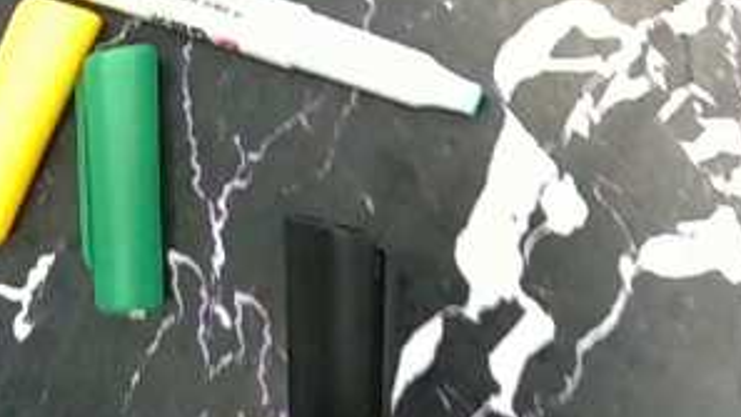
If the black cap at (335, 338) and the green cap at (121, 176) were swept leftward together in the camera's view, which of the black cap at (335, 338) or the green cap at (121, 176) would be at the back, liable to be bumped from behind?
the black cap
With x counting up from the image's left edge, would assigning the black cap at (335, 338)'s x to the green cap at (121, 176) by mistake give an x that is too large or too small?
too large
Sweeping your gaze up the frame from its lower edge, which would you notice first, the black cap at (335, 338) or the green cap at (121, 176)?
the black cap
